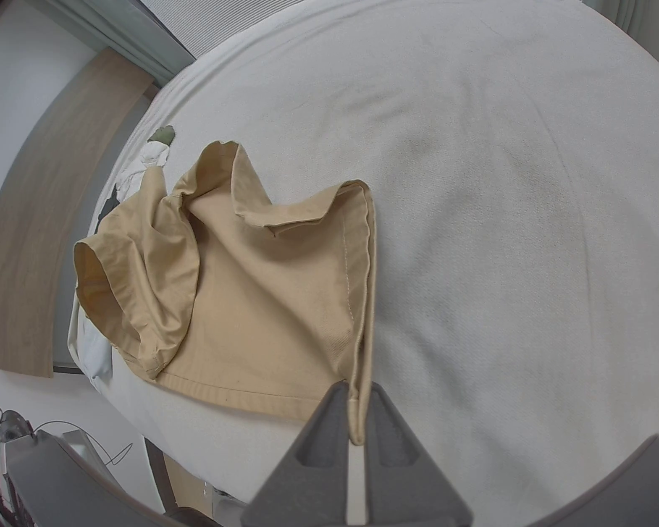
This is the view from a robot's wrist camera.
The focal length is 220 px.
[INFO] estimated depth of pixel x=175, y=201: 18.1 centimetres
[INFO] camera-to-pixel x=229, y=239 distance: 16.9 centimetres
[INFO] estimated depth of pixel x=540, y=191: 10.9 centimetres
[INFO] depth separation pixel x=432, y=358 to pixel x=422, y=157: 3.5 centimetres
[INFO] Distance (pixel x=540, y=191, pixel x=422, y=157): 9.5 centimetres
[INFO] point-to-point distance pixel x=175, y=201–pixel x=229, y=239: 7.8 centimetres
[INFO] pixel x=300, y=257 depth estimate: 15.5 centimetres
